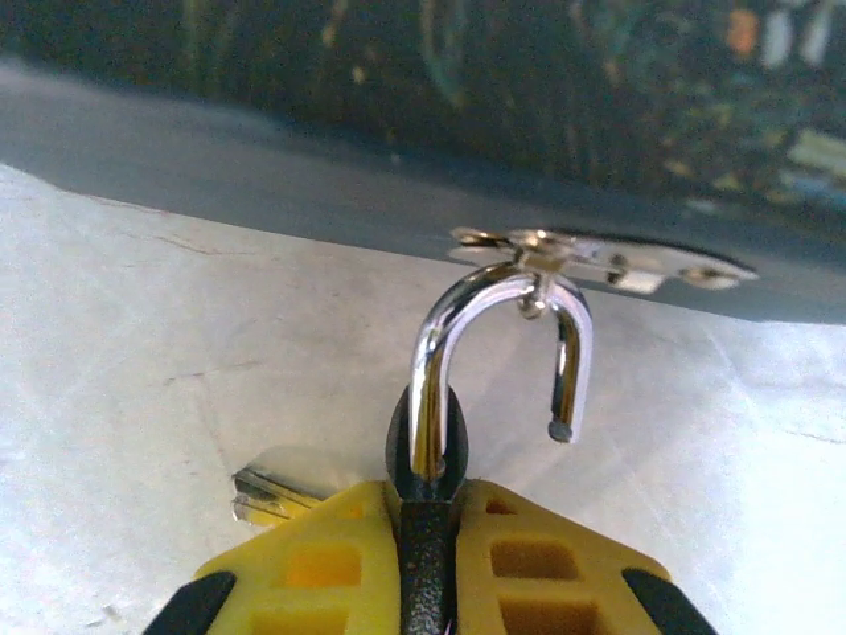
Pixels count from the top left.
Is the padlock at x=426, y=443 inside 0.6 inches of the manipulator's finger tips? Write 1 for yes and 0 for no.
0
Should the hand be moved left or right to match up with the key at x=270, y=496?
Left
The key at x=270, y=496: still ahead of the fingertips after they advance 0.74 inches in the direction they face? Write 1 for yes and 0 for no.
0
